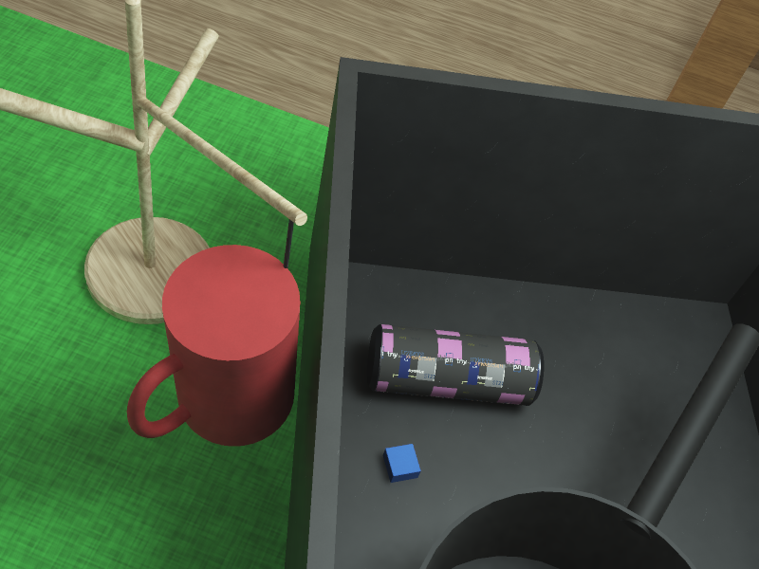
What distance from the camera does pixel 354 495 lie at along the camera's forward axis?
27.71 inches

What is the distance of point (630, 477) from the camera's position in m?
0.75

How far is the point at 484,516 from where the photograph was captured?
60.9 cm

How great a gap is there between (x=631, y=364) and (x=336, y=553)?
30.9 cm

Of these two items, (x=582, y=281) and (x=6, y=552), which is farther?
(x=582, y=281)

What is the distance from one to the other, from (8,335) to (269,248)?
22.6 cm

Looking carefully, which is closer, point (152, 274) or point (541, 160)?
point (541, 160)

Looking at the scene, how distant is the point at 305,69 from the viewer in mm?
2039

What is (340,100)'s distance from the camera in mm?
634

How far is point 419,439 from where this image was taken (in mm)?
739

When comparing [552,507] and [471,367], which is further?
[471,367]

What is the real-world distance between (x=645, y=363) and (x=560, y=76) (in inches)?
57.54

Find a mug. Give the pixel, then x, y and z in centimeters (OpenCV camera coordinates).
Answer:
(226,347), at (-8.3, 3.4, 50.9)

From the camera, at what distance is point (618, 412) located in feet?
2.57

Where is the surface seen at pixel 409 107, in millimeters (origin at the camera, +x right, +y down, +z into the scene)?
(22, -127, 679)

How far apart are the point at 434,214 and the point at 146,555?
0.34 metres

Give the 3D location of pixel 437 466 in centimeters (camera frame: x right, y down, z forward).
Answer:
(4.5, 14.0, 72.8)

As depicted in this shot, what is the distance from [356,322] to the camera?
31.24 inches
